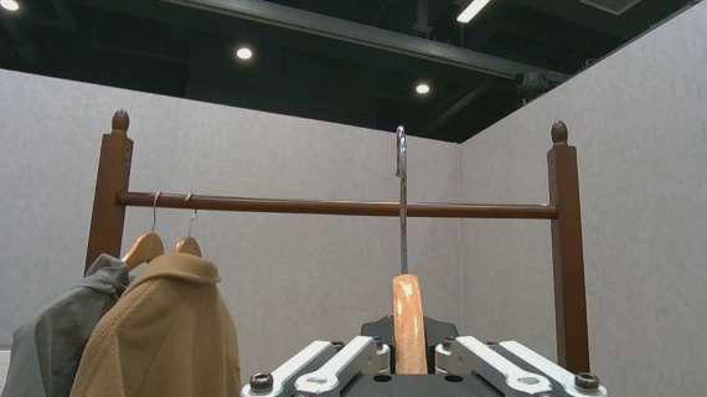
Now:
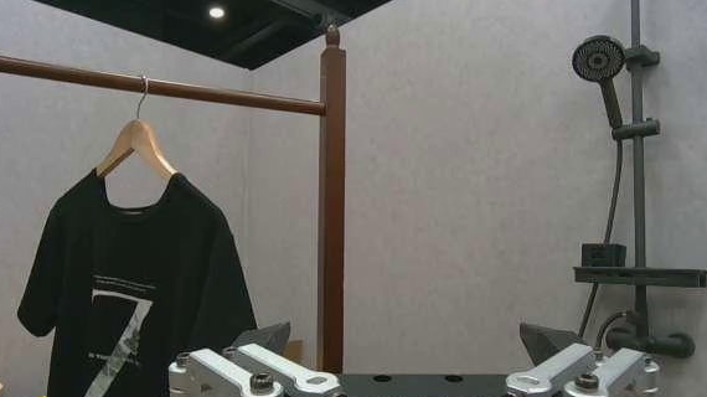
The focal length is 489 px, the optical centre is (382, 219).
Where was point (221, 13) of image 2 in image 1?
[427, 88]
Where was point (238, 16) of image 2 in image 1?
[442, 88]
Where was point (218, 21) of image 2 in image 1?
[424, 96]
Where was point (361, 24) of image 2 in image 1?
[572, 86]
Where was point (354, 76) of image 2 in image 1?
[569, 142]
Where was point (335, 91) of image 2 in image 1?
[566, 191]
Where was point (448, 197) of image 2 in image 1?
[700, 274]
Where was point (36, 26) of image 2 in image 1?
[285, 135]
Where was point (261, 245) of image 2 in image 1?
[477, 317]
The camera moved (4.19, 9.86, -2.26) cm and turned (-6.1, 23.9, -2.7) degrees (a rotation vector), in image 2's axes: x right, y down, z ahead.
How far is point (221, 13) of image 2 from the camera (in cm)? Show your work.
Same point in image 1: (427, 88)
Lens distortion: small
Without the rotation = (427, 88) rotated by (6.1, -23.9, 2.7) degrees = (223, 19)
Disparity in y = 19 − 13 = 6 px, too small to triangulate
Depth by eye ≈ 553.7 cm
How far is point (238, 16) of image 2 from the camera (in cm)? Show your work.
Same point in image 1: (442, 88)
Lens distortion: small
Without the rotation = (442, 88) rotated by (6.1, -23.9, 2.7) degrees = (240, 22)
Disparity in y = 22 − 16 = 6 px, too small to triangulate
Depth by eye ≈ 570.7 cm
